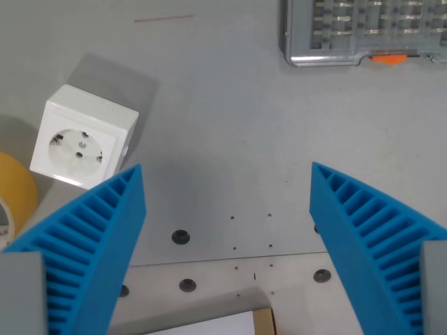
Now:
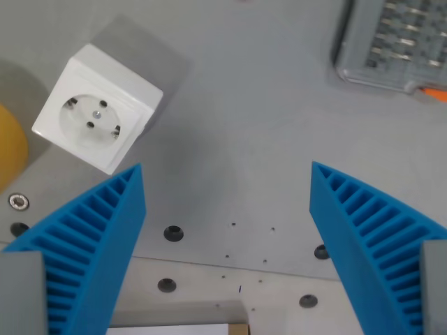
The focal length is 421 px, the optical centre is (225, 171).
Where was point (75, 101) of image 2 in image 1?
[61, 137]
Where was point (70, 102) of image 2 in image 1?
[57, 139]
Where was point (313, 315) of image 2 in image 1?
[329, 288]
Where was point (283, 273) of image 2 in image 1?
[291, 254]
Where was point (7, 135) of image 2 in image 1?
[13, 179]
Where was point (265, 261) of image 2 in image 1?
[270, 246]
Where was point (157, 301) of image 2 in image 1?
[182, 301]
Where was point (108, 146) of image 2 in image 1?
[95, 170]
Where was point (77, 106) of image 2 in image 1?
[64, 141]
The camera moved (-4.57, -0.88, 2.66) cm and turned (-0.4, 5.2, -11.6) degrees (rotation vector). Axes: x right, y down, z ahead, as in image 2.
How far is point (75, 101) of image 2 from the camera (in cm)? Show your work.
Same point in image 1: (61, 137)
Lens distortion: small
With the camera's turn undone = (61, 137) rotated by (0.4, -5.2, 11.6) degrees = (26, 95)
Parallax in x = 26 - 75 = -49 px
Pixels from centre = 26 - 225 = -199 px
Depth = (focal length * move right - pixels from centre * move ahead) / parallax = (421 * (-4.57) - (-199) * 2.66) / (-49) = (-1923.97 - (-529.34)) / (-49) = -1394.63 / (-49) = 28.5 cm
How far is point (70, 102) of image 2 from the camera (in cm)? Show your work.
Same point in image 1: (57, 139)
Lens distortion: small
With the camera's turn undone = (57, 139) rotated by (0.4, -5.2, 11.6) degrees = (22, 96)
Parallax in x = 22 - 70 = -48 px
Pixels from centre = 22 - 225 = -203 px
Depth = (focal length * move right - pixels from centre * move ahead) / parallax = (421 * (-4.57) - (-203) * 2.66) / (-48) = (-1923.97 - (-539.98)) / (-48) = -1383.99 / (-48) = 28.8 cm
